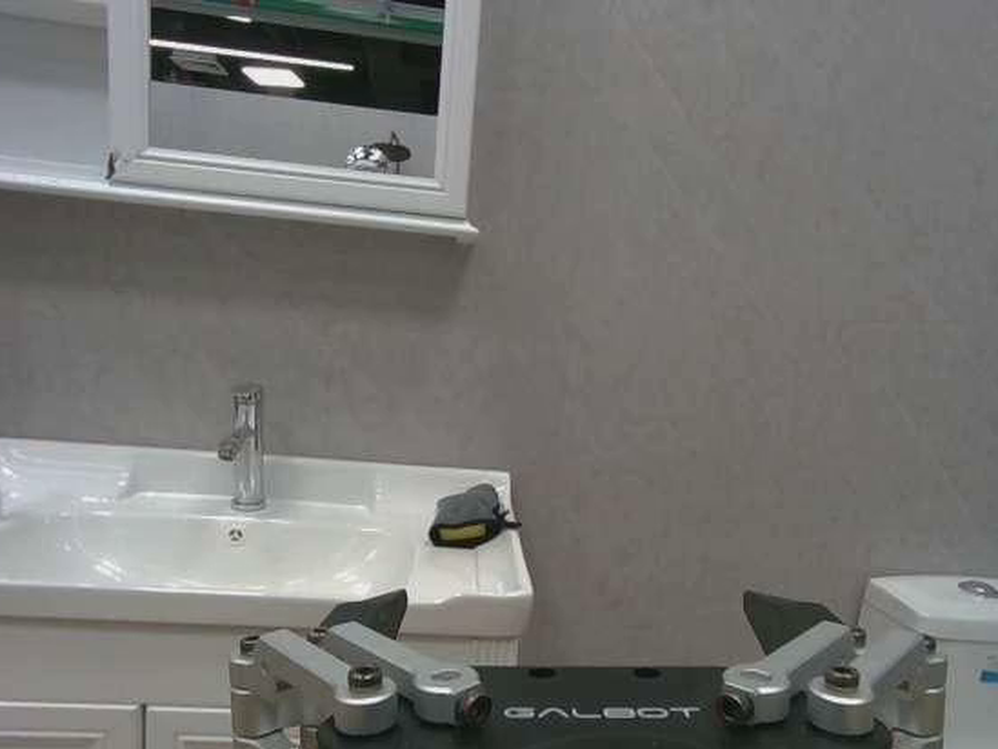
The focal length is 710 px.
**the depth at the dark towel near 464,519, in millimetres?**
Roughly 939 millimetres.

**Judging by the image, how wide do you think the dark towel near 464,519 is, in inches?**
4.1 inches wide.

